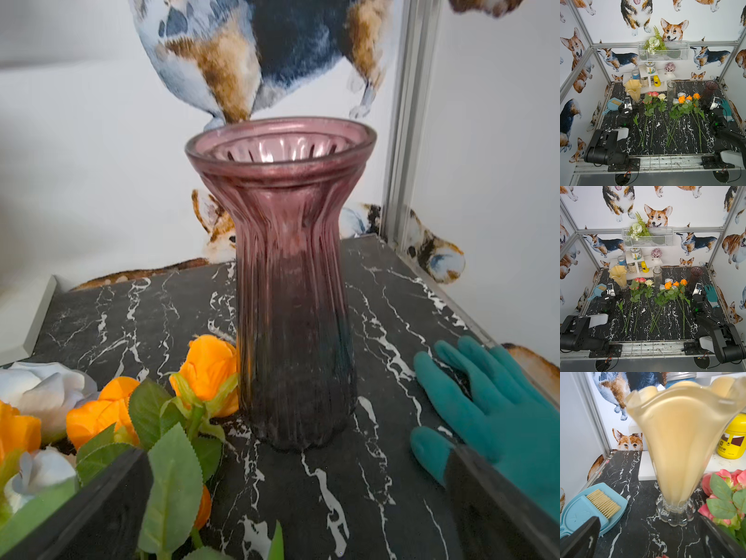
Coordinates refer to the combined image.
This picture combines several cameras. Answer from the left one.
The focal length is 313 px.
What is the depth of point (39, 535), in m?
0.061
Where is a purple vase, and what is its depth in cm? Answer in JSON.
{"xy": [290, 291], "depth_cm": 18.3}
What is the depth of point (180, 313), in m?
0.397
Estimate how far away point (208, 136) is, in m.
0.175
